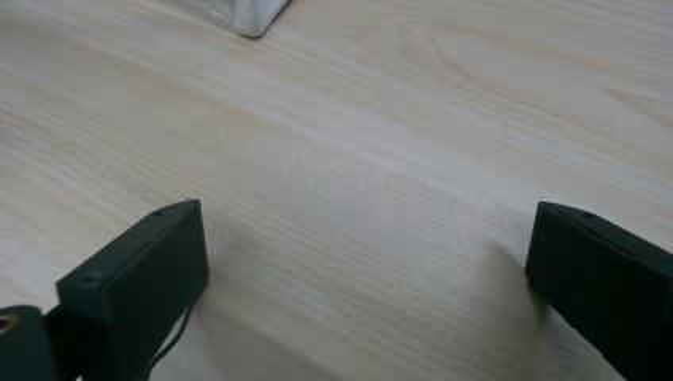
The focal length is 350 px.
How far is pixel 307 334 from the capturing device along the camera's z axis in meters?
0.091

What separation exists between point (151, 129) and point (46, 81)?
0.169 ft

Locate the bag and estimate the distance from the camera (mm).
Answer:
(256, 18), 142 mm

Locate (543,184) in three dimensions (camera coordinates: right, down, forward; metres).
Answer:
(0.068, -0.002, 0.112)

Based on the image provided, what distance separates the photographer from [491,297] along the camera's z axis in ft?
0.312

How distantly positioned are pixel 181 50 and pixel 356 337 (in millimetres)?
128

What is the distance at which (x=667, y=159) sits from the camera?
0.116 meters

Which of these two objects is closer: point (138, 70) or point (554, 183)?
point (554, 183)

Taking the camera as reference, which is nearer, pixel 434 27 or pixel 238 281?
pixel 238 281

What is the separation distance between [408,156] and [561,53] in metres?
0.085

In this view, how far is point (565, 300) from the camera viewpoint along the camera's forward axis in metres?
0.074

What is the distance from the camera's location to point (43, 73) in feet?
0.439

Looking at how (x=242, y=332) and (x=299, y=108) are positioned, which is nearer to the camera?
(x=242, y=332)

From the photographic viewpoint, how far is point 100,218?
10.6cm

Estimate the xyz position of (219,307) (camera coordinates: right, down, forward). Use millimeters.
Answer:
(-32, 32, 94)

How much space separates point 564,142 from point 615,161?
0.055ft

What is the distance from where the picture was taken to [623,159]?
0.116 metres

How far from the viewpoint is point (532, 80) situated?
13.3 cm
